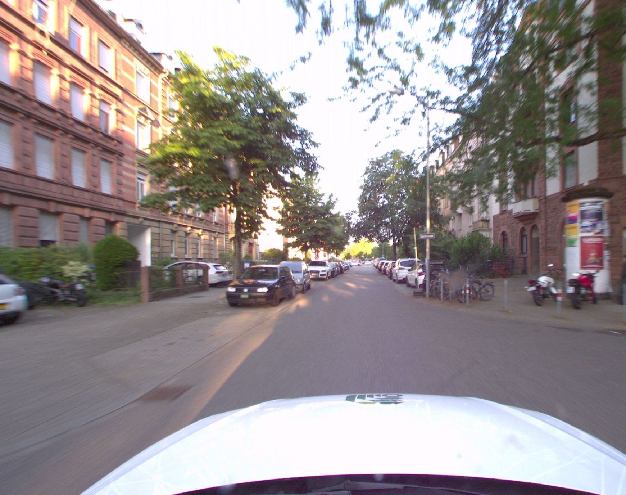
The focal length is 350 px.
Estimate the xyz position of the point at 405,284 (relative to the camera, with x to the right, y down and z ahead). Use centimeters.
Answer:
(598, 232, 2149)

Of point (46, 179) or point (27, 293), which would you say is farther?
point (46, 179)

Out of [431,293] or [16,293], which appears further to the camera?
[431,293]

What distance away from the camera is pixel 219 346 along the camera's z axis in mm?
7186

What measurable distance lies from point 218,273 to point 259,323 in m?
12.5

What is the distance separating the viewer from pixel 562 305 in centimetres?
1020

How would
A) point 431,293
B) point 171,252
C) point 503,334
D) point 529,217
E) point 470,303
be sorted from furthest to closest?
1. point 171,252
2. point 529,217
3. point 431,293
4. point 470,303
5. point 503,334

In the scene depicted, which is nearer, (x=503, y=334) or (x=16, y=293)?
(x=503, y=334)

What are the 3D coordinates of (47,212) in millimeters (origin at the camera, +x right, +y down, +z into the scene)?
(-12484, -1582, 19256)

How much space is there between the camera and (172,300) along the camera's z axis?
1494 cm

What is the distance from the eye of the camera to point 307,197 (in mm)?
31590

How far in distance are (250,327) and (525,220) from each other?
72.1 feet

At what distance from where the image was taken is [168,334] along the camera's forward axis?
8.60 m

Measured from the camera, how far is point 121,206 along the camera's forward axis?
79.3 ft

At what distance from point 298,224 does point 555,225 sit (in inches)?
793

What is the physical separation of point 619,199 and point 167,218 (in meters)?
29.2

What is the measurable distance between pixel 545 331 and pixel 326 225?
23.7 meters

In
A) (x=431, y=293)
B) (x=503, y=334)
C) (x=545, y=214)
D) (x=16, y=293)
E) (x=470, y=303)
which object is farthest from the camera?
(x=545, y=214)

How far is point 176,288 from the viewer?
17.1m

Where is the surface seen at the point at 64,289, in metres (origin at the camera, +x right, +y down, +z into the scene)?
(-8.22, 1.46, 13.36)

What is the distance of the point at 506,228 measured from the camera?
2703 centimetres

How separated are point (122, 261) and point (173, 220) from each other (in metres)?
15.1

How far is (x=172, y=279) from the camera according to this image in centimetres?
1750
